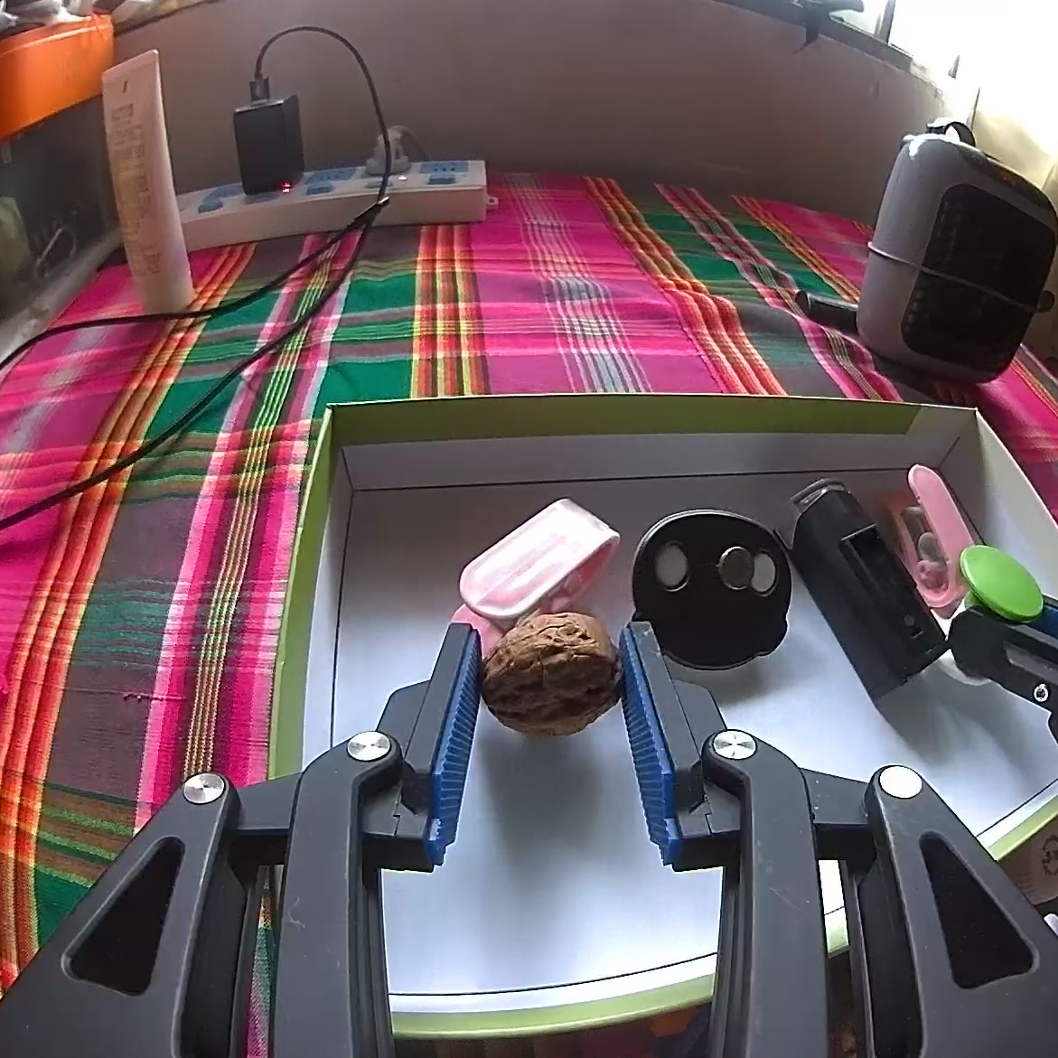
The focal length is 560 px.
If you stretched a string from the round black disc at <713, 589> straight to the white tube at <148, 182>, how long would it be in meters? Leave out the unit.
0.303

If you stretched a string from the brown walnut at <552, 672> straight to the black rectangular case at <866, 589>, how long would it be in meters? Leave out the unit.
0.095

Teleop here, how wide is the pink clip at <541, 562> so I can set the jaws in meters? Leave out the unit.
0.020

Which is nearer to the camera, would you say: the brown walnut at <552, 672> or the pink clip at <541, 562>?
brown walnut

Who's farther from the camera here, the black rectangular case at <866, 589> or the white tube at <148, 182>?
white tube

